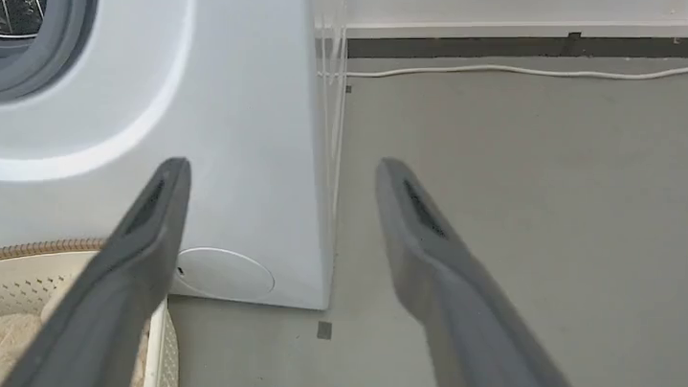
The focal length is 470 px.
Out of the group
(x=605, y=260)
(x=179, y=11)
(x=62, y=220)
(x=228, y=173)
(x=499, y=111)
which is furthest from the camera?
(x=499, y=111)

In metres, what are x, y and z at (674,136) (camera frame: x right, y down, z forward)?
(0.511, -0.091, 0.809)

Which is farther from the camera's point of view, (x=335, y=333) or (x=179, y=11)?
(x=335, y=333)

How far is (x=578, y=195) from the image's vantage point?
731 mm

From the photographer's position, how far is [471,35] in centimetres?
89.9

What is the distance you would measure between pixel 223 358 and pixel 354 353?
0.524ft

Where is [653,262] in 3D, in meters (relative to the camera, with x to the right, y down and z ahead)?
(0.390, 0.087, 0.661)

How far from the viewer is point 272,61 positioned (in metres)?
0.313

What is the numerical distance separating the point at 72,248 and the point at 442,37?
730mm

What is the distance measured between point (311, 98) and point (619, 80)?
772mm

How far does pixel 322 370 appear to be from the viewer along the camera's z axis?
0.563m

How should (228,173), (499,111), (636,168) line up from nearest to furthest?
(228,173), (636,168), (499,111)

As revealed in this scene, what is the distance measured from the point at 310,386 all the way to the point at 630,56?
2.650 feet

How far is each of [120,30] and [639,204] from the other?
0.711 m

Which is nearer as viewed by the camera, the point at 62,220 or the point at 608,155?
the point at 62,220

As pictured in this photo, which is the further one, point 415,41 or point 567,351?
point 415,41

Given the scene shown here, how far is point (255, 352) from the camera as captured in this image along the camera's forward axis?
22.61 inches

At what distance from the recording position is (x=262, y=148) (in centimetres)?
37.2

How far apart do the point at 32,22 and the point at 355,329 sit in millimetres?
493

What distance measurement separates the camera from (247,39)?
0.302 m

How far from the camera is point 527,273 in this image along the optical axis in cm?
65.0

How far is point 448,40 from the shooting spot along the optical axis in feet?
2.973

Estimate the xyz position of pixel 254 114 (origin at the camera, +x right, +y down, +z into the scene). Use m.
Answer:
(-0.067, -0.061, 0.347)
